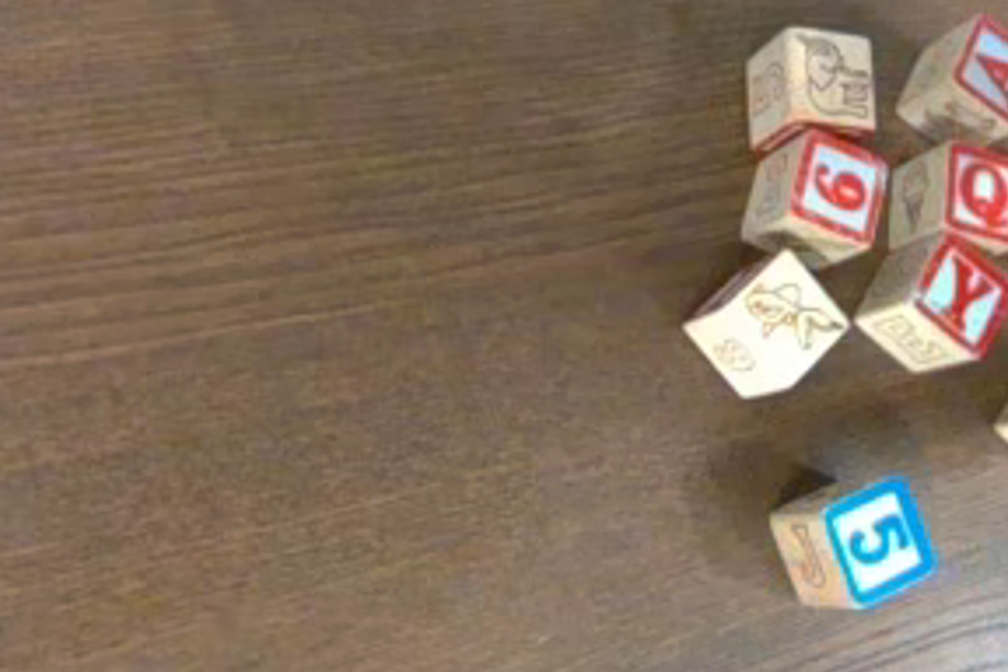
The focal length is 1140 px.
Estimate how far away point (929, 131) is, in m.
0.390
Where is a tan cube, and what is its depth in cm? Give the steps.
Pixel: (768, 323)
Opposite edges: (718, 370), (816, 285)
Size in the image = √((816 - 718)² + (370 - 285)²) = 130 px
True size ≈ 3.8 cm
Depth = focal length · true size / size in the image = 1140 · 3.8 / 130 = 33.3 cm
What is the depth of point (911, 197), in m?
0.377
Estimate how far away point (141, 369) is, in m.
0.304
